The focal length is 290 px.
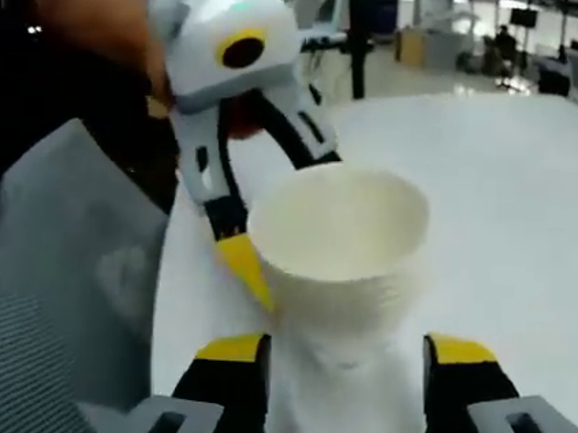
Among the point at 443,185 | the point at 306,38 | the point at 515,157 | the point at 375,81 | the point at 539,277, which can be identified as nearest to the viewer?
the point at 539,277

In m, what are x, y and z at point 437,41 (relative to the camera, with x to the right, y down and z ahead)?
(2.432, -3.053, 3.829)

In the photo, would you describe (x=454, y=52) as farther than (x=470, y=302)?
Yes

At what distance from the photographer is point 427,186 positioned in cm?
29.8

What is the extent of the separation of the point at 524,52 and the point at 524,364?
5880mm

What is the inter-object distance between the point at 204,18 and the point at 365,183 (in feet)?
0.354

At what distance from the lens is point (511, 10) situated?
2.489m

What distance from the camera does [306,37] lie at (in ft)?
1.610

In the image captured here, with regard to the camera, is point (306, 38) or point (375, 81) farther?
point (375, 81)

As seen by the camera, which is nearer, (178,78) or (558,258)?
(178,78)

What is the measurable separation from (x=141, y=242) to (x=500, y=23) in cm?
635.9

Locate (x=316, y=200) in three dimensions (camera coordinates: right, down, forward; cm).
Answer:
(1.2, -0.7, 12.7)

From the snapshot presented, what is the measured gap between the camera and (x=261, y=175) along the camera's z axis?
0.364 meters

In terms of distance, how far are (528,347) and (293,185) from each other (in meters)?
0.191

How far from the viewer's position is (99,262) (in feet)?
0.729

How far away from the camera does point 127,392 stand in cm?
16.4

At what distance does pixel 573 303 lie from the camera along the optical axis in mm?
140

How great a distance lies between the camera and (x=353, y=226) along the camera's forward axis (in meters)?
0.128

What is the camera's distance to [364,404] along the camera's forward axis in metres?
0.139

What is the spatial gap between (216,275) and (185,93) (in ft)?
0.506

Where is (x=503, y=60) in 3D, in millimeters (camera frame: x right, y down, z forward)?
(3764, -2893, 3611)

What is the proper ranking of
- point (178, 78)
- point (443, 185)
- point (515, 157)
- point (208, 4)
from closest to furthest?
point (208, 4)
point (178, 78)
point (443, 185)
point (515, 157)

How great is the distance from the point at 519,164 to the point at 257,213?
1.306 feet
